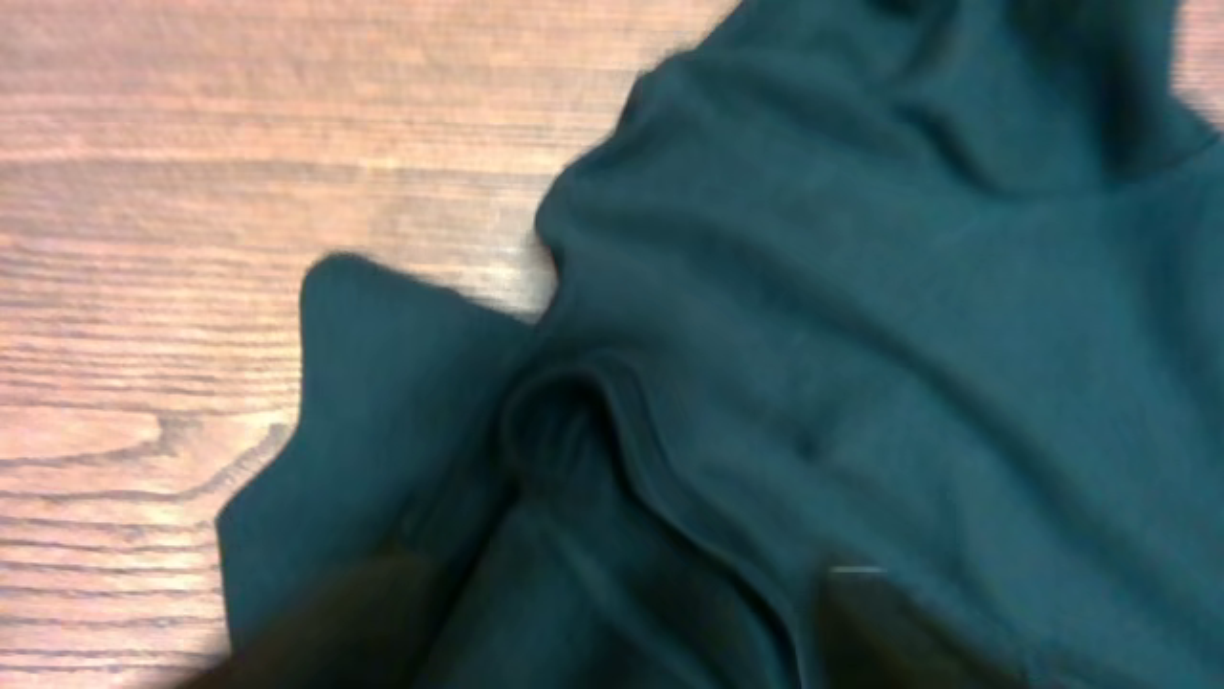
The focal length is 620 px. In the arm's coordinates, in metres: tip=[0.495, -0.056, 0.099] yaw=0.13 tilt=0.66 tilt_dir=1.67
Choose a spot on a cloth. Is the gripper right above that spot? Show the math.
Cloth: at (827, 462)
Spot straight below the gripper: (601, 520)
Error right in the picture ≈ 0.071 m
Error up in the picture ≈ 0.018 m
Picture right, in the arm's axes = (cos(yaw), sin(yaw)) = (cos(0.13), sin(0.13)) = (0.992, 0.130)
Picture up, in the arm's axes = (-sin(yaw), cos(yaw)) = (-0.130, 0.992)
Move = error right × picture right + error up × picture up = 0.071 × (0.992, 0.130) + 0.018 × (-0.130, 0.992) = (0.068, 0.027) m
Target = tip + move = (0.495, -0.056) + (0.068, 0.027) = (0.563, -0.029) m
Length of the move = √(0.068² + 0.027²) = 0.073 m
Lined up (within 0.02 m)? 0.073 ≥ 0.02, so no
